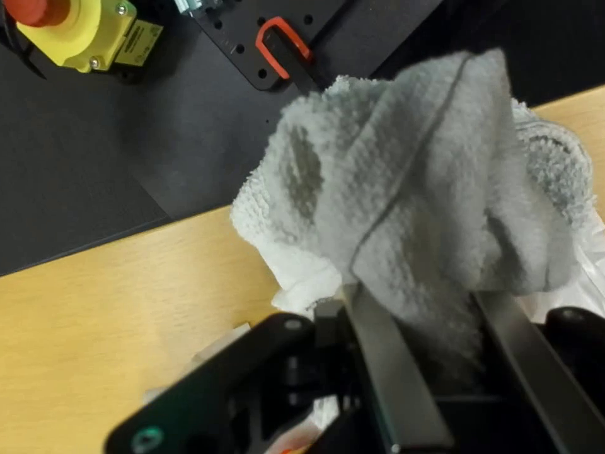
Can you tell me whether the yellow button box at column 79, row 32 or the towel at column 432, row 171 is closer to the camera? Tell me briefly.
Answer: The towel, by the look of it.
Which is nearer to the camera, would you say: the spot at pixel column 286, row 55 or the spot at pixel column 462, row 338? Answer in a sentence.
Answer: The spot at pixel column 462, row 338 is closer to the camera.
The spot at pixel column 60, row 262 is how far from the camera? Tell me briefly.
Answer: Around 414 mm.
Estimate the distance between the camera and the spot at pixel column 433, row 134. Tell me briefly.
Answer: 120 mm, roughly.
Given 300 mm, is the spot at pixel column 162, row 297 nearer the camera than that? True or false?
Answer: False.
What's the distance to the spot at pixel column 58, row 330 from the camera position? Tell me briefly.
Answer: Its depth is about 437 mm.
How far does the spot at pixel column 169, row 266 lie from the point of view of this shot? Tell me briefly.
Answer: I'd say 378 mm.
